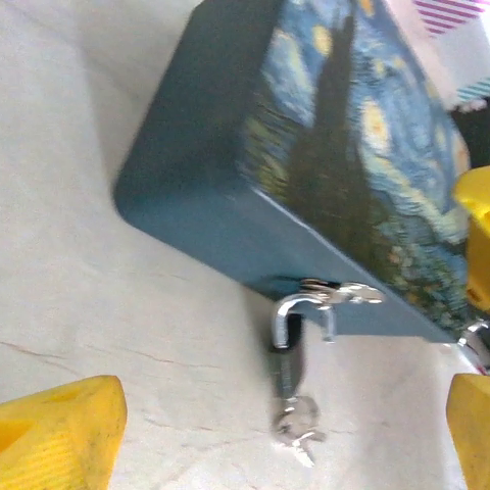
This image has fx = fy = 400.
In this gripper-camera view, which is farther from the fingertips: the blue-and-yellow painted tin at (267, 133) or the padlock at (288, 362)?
the padlock
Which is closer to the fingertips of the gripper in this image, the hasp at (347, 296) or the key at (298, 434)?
the hasp
